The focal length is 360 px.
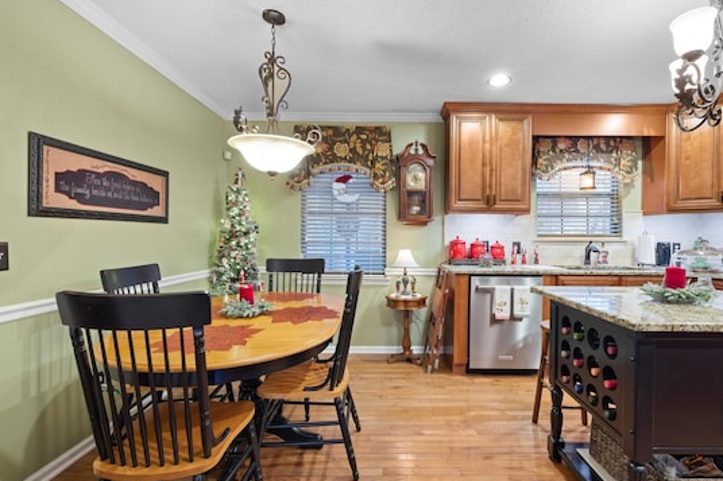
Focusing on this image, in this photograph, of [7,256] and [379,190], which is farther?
[379,190]

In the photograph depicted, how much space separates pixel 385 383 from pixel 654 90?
347 centimetres

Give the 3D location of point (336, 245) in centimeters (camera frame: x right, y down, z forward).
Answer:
(-25, 6, 395)

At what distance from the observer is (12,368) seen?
183 cm

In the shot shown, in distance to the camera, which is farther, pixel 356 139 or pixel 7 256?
pixel 356 139

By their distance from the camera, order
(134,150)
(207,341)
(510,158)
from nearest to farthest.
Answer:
(207,341) < (134,150) < (510,158)

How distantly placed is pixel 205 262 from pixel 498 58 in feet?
10.2

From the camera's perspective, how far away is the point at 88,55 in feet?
7.35

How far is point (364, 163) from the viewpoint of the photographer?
12.5ft

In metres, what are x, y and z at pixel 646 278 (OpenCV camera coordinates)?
(2.58, 0.34, 3.10)

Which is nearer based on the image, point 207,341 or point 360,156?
point 207,341

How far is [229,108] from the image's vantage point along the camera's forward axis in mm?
3861

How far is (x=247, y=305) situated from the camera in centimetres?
206

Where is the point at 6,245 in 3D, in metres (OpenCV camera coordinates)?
(-1.62, 0.02, 1.80)

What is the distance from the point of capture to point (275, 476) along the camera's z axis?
195cm

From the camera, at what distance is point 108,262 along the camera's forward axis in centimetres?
240

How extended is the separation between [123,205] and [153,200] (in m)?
0.31

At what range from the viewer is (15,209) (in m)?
1.86

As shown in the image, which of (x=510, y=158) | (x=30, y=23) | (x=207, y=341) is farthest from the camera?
(x=510, y=158)

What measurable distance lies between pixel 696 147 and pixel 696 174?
0.26m

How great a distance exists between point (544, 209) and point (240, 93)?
10.8ft

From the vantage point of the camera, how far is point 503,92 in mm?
3182

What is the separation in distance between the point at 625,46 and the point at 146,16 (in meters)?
3.08
